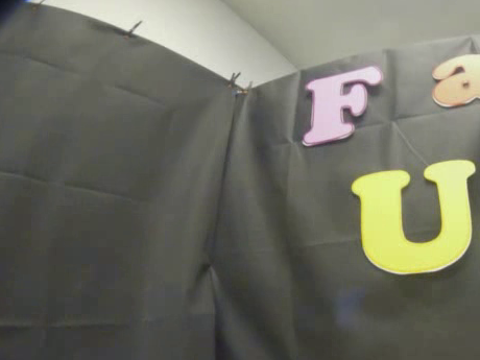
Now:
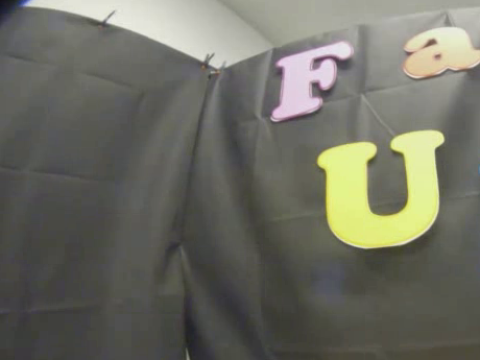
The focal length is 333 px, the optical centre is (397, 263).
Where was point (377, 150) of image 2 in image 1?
[410, 179]
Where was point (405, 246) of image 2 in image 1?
[438, 272]
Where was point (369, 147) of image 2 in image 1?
[403, 176]
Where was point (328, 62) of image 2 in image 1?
[358, 87]
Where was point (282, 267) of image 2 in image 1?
[316, 290]
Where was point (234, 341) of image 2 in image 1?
out of view
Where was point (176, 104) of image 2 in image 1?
[205, 123]
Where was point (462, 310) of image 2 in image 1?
out of view
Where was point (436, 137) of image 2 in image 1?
[468, 167]
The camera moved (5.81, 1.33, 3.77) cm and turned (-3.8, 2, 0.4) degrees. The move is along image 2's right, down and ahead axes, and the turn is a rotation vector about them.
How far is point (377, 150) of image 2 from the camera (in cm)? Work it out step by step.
Same point in image 1: (410, 179)
Lens distortion: too large to triangulate
Depth ≈ 87.1 cm
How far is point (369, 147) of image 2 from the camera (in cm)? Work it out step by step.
Same point in image 1: (403, 176)
Lens distortion: too large to triangulate
Depth ≈ 87.3 cm
